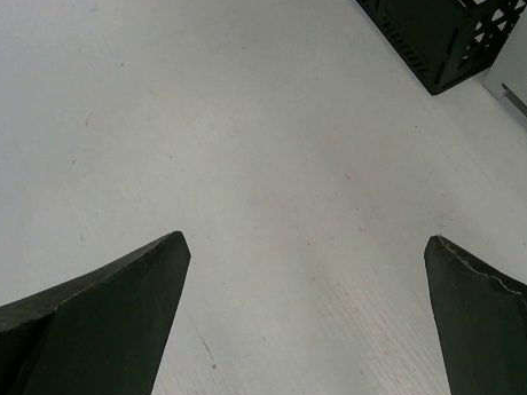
forward fingertip travel left to the basket located at (440, 0)	19.6 cm.
lateral move to align with the basket located at (440, 0)	Right by 7.9 cm.
